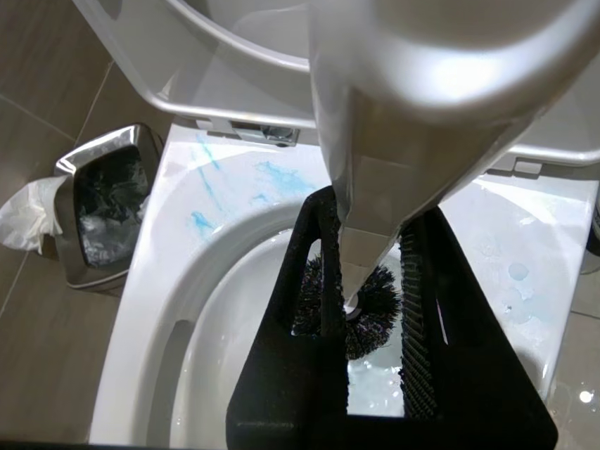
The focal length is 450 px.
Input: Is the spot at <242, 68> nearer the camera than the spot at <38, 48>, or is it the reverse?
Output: the spot at <242, 68>
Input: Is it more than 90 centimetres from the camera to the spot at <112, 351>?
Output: no
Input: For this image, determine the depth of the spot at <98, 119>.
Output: 76.3 centimetres
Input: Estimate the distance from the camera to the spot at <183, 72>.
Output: 38.1 centimetres
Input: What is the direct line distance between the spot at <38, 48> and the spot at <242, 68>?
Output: 45.9 centimetres
